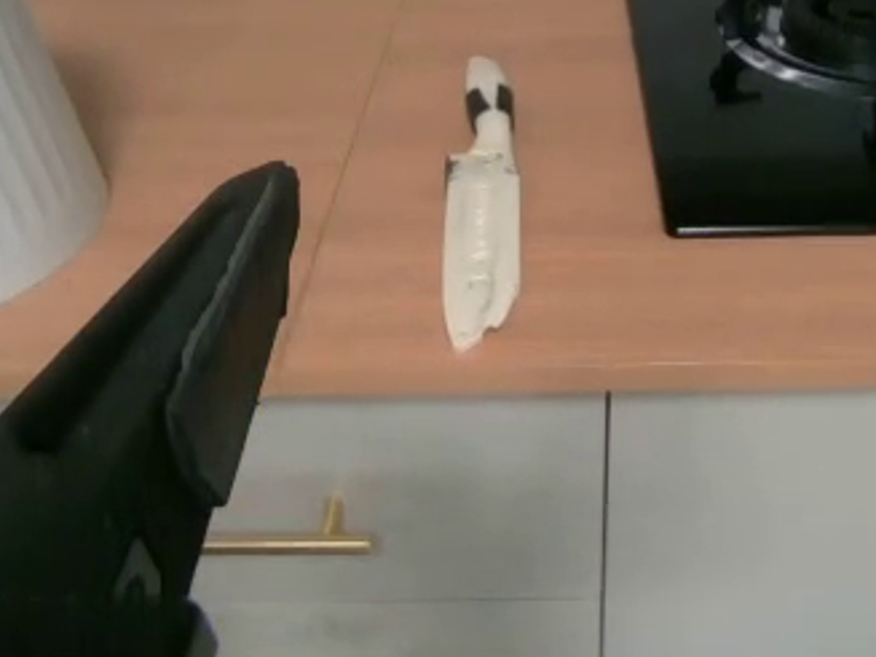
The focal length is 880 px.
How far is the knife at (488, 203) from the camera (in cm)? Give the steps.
Actual size: about 4.1 cm
Edge pixels: (446, 203), (518, 203)
Size in the image = 518 - 446 = 72 px
Depth = focal length * actual size / size in the image = 880 * 4.1 / 72 = 50.1 cm
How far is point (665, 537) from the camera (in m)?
0.53
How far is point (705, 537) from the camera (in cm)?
53.4
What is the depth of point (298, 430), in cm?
44.3
